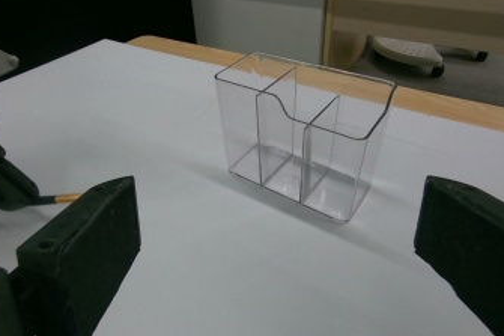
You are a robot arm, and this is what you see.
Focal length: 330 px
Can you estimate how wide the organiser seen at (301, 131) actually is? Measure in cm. 13.0
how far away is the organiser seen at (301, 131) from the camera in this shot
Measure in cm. 23.4
